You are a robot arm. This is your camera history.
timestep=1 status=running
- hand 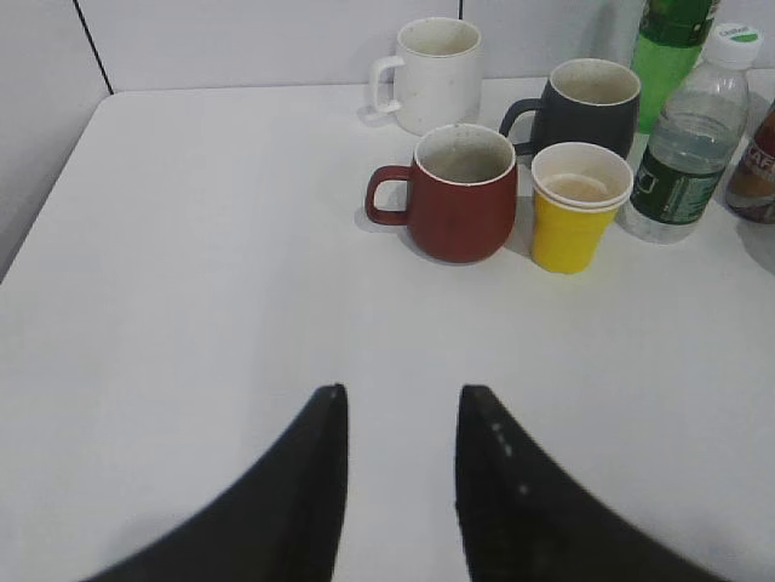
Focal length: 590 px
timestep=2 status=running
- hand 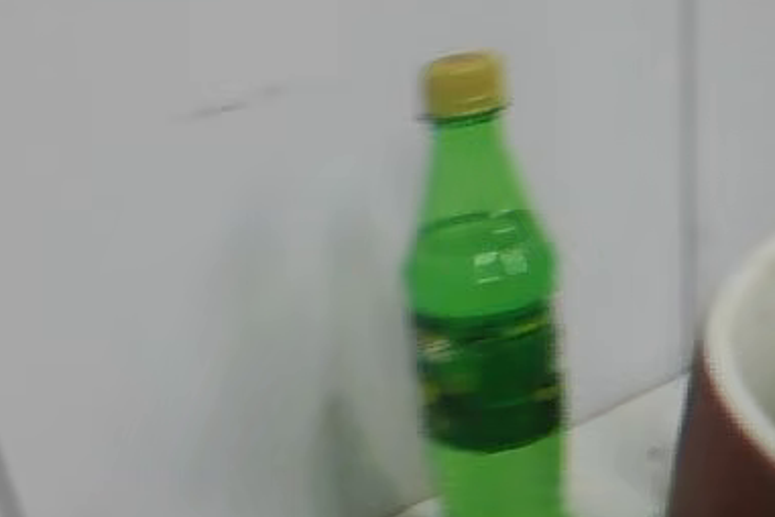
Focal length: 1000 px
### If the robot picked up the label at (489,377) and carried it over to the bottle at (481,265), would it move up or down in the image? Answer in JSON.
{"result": "up"}

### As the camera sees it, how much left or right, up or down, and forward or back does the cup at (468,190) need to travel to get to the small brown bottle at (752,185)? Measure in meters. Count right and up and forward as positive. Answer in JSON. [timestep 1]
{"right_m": 0.241, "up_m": 0.013, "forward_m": 0.067}

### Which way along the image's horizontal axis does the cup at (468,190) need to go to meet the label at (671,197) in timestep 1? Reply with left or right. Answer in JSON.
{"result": "right"}

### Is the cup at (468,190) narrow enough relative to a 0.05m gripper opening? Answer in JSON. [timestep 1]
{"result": false}

